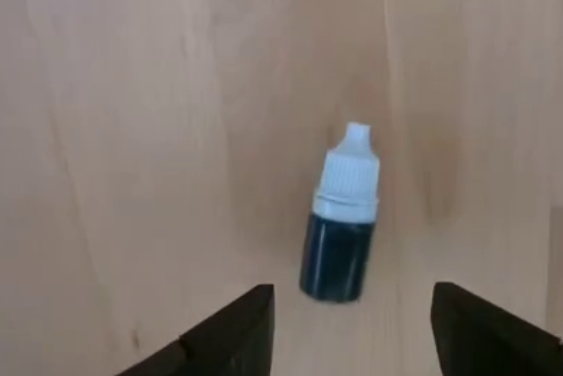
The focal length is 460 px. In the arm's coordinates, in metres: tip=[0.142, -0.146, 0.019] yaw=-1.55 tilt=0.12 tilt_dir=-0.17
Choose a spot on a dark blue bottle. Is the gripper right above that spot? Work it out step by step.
Dark blue bottle: at (341, 228)
Spot straight below the gripper: (352, 285)
Error right in the picture ≈ -0.003 m
Error up in the picture ≈ 0.016 m
Picture right, in the arm's axes = (cos(yaw), sin(yaw)) = (cos(-1.55), sin(-1.55)) = (0.021, -1.000)
Picture up, in the arm's axes = (-sin(yaw), cos(yaw)) = (1.000, 0.021)
Move = error right * picture right + error up * picture up = -0.003 * (0.021, -1.000) + 0.016 * (1.000, 0.021) = (0.016, 0.003) m
Goal = tip + move = (0.142, -0.146) + (0.016, 0.003) = (0.158, -0.143) m
Distance to move = sqrt(0.016^2 + 0.003^2) = 0.016 m
Lined up (within 0.02 m)? 0.016 < 0.02, so yes
